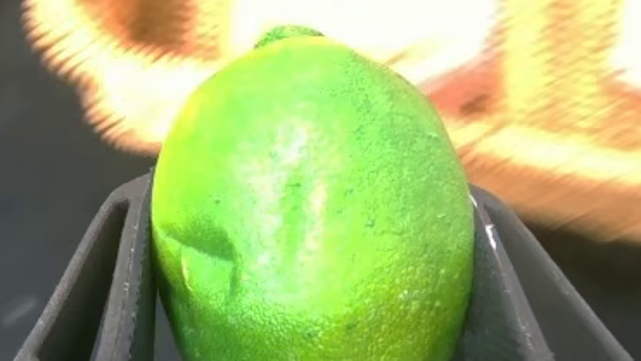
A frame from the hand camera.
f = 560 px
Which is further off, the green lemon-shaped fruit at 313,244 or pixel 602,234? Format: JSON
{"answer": "pixel 602,234"}
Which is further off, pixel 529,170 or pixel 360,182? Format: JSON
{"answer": "pixel 529,170"}
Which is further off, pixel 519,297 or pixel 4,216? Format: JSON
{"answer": "pixel 4,216"}
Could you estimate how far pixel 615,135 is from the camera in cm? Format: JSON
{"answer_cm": 24.6}
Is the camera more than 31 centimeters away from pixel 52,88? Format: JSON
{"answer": false}
